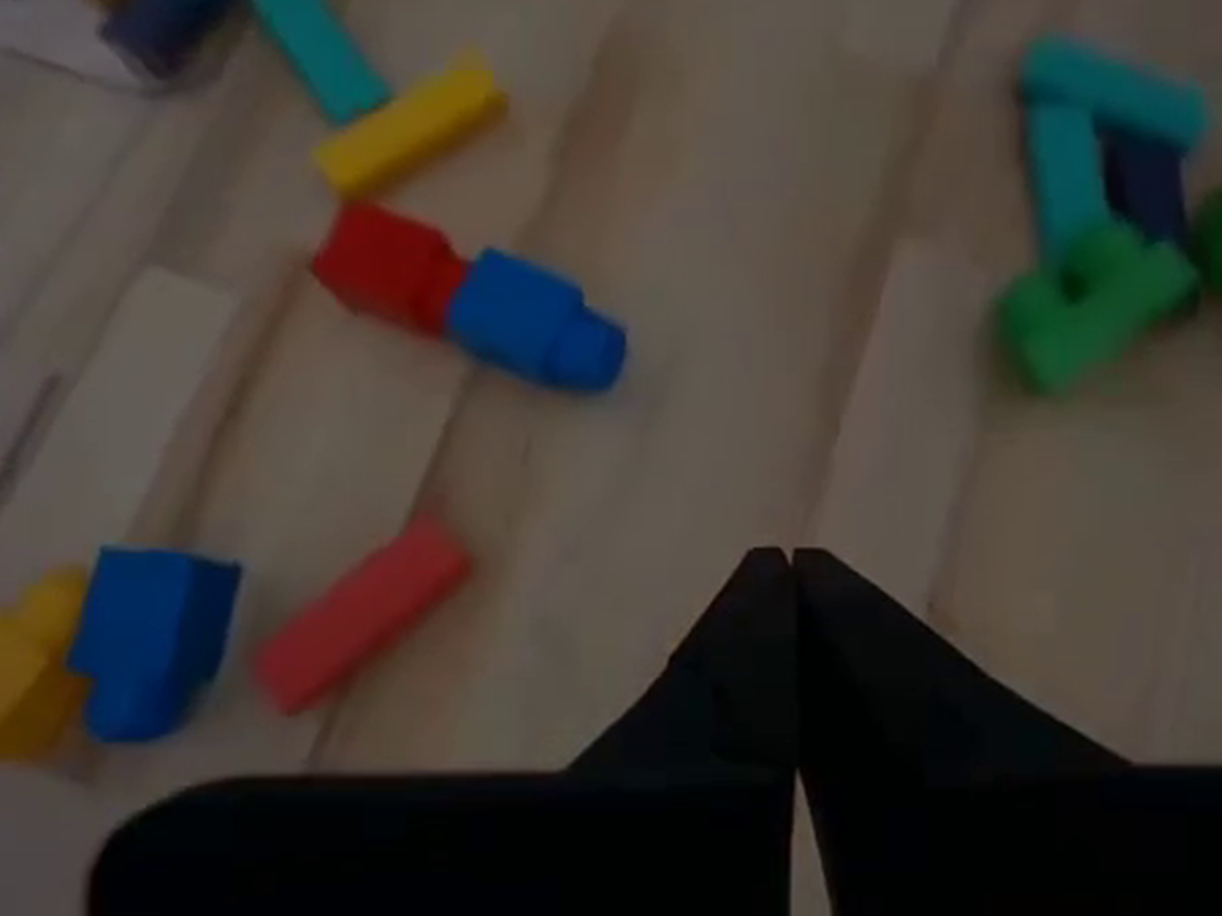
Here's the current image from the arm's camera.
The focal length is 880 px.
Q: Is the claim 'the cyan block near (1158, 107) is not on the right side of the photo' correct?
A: No.
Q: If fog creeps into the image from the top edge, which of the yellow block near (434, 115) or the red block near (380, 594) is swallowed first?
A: The yellow block.
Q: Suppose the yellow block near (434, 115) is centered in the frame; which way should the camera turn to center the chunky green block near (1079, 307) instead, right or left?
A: Right.
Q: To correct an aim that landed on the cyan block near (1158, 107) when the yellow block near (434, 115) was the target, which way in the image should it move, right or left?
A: Left.
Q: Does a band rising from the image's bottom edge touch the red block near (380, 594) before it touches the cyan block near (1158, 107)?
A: Yes.
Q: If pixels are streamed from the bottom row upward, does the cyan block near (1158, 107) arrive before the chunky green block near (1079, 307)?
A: No.
